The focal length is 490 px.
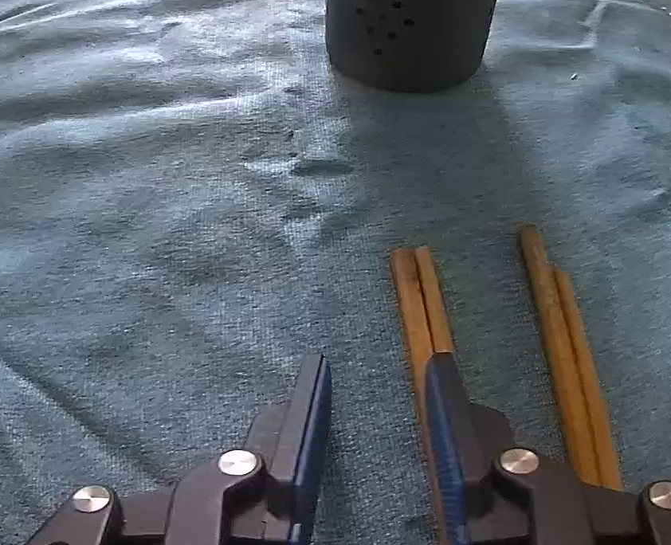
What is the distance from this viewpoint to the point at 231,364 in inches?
5.51

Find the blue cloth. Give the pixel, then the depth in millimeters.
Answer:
(104,190), 170 millimeters

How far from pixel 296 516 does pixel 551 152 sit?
0.18 meters

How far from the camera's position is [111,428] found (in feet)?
0.42

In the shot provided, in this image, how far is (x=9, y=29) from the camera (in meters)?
0.23

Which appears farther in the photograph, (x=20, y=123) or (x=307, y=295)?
(x=20, y=123)

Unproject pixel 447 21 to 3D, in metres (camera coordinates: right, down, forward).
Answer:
(0.043, -0.099, 0.171)

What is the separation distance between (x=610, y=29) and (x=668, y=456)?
25.9cm

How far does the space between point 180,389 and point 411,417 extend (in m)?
0.07

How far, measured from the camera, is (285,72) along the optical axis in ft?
0.68

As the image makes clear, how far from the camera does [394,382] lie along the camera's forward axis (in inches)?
5.47

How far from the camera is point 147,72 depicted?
0.670ft

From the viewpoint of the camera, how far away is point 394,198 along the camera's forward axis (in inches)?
6.77

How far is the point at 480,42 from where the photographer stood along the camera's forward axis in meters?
0.19

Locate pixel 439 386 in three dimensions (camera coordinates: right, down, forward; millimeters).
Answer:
(23, 26, 108)

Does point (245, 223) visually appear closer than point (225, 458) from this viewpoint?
No

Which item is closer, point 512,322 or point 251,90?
point 512,322

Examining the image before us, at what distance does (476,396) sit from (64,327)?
131 millimetres
